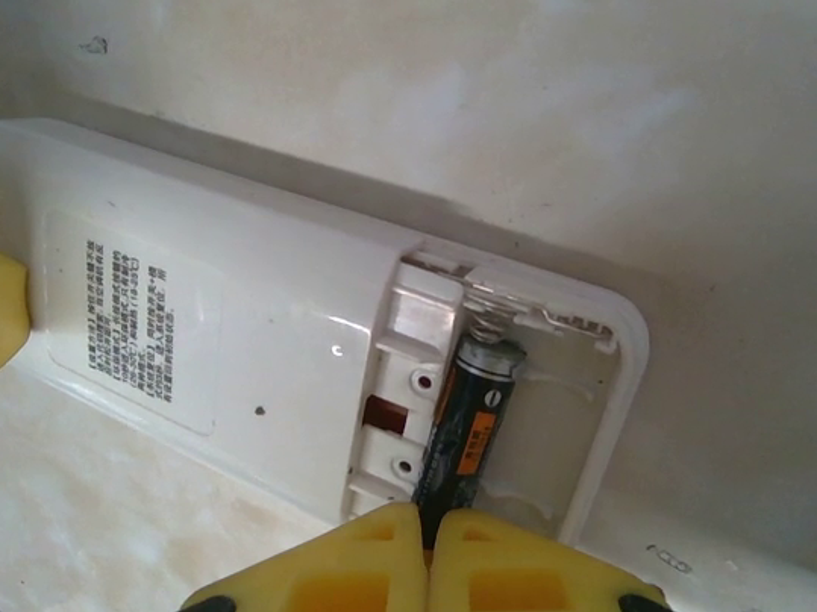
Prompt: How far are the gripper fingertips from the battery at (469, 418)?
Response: 21 mm

